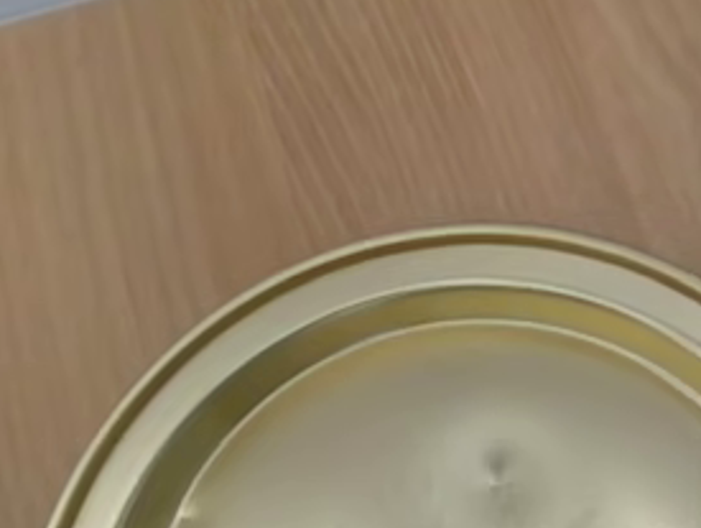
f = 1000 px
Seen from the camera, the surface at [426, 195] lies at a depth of 28.3 cm.
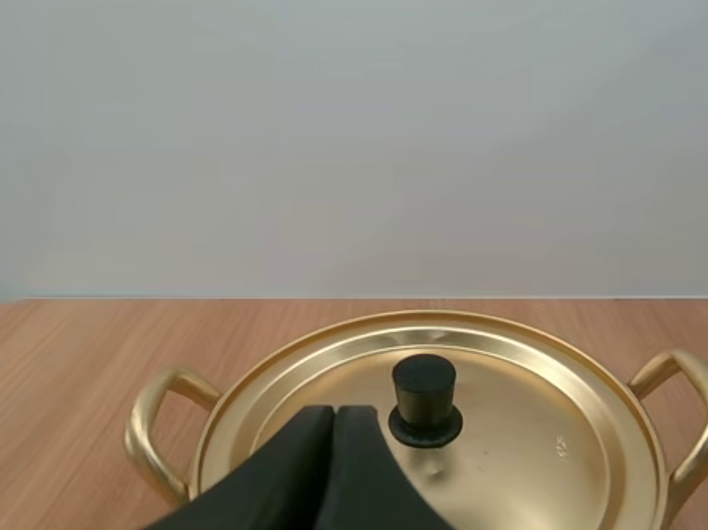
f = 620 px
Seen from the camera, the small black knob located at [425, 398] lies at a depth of 20.8 cm.
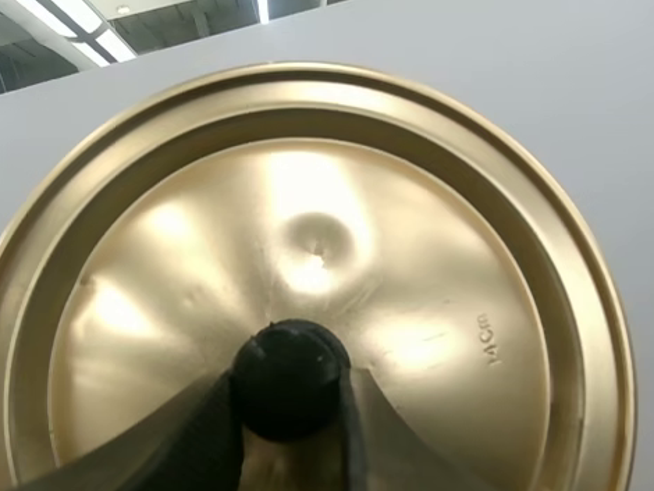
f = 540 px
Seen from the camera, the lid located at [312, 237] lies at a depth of 16.0 cm.
